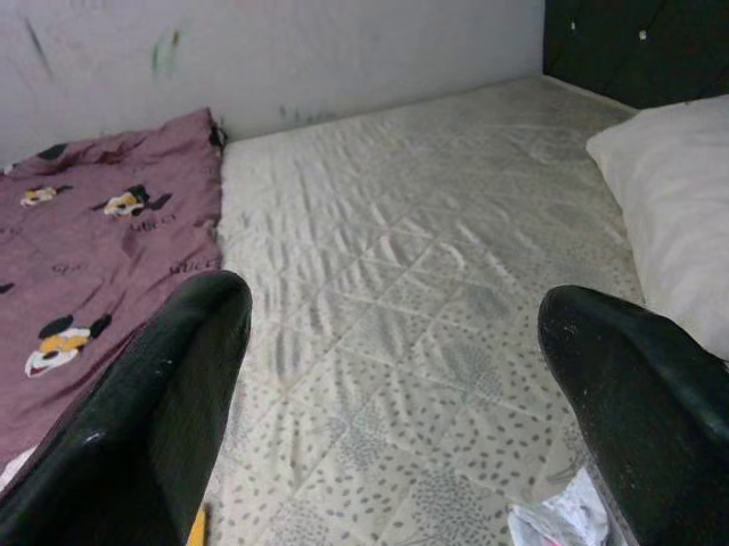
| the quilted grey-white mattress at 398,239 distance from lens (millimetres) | 842 |
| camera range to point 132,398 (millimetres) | 61 |
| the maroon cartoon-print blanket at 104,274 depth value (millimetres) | 872 |
